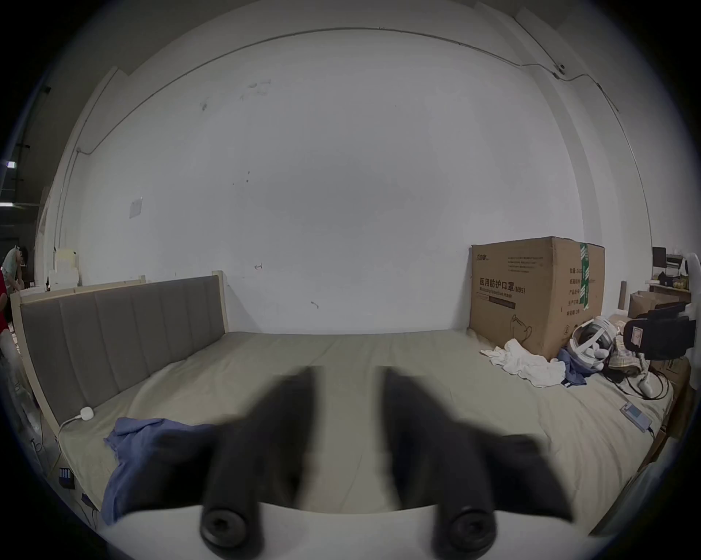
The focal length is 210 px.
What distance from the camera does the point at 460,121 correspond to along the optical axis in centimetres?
101.9

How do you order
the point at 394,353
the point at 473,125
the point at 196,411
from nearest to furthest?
the point at 196,411 < the point at 394,353 < the point at 473,125

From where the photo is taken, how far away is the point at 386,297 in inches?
44.82

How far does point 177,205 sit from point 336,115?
1.286m

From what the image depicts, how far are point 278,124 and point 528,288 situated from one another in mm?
1649

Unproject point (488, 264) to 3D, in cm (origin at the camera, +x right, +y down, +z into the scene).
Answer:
(71.8, -8.7, 92.5)

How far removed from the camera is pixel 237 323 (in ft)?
3.830

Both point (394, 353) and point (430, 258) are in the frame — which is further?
point (430, 258)

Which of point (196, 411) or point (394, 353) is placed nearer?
point (196, 411)

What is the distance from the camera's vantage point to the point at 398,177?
1.078m

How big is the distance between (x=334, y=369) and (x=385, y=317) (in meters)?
0.507

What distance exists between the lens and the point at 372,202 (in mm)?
1097

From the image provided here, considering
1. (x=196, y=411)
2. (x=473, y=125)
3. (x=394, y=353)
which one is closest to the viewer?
(x=196, y=411)

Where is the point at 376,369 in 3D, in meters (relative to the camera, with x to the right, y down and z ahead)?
(0.094, 0.325, 0.713)

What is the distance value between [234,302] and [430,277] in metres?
1.184

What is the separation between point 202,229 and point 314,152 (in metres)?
0.873

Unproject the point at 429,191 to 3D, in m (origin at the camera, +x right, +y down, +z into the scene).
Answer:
(0.461, -0.518, 1.081)

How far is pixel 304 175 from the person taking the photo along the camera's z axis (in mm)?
1091

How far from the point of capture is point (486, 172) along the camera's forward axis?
1.053 metres

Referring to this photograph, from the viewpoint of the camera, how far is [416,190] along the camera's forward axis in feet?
3.551

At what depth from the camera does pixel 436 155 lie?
1056 millimetres

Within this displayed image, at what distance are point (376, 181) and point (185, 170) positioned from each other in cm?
142.4
